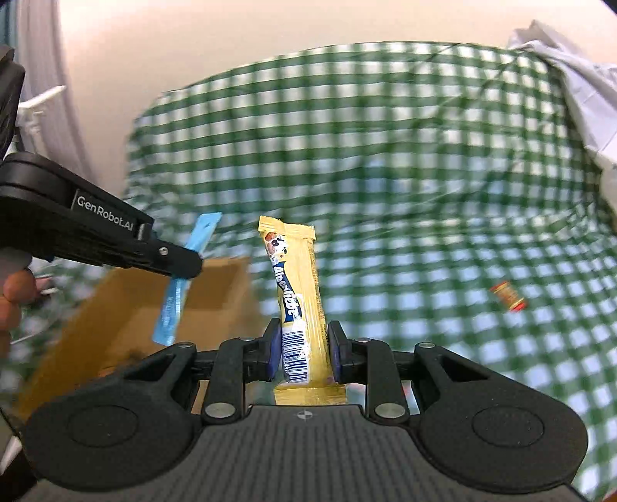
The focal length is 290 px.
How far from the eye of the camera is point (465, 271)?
476mm

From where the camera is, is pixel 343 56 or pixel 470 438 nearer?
pixel 470 438

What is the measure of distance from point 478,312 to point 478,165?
1.150ft

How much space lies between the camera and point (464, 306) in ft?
1.36

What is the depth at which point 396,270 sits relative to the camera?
521 mm

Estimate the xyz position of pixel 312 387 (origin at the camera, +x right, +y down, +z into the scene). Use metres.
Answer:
(0.003, 0.055, 0.116)

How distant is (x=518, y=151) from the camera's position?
1.687 feet

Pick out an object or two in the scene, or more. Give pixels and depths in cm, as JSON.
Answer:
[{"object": "yellow bar", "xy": [297, 294], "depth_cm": 14.2}]

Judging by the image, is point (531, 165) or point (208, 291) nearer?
point (208, 291)

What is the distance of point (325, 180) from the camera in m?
0.63

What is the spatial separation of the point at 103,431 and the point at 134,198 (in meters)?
0.78

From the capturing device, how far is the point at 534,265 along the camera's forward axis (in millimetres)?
442

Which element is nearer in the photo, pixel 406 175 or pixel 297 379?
pixel 297 379

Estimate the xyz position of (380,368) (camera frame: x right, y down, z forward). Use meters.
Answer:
(0.021, 0.031, 0.077)

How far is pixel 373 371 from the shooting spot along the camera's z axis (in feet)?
0.25

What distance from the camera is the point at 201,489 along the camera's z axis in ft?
0.11

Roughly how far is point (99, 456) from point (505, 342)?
45.7cm

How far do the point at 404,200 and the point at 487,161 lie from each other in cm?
22.7
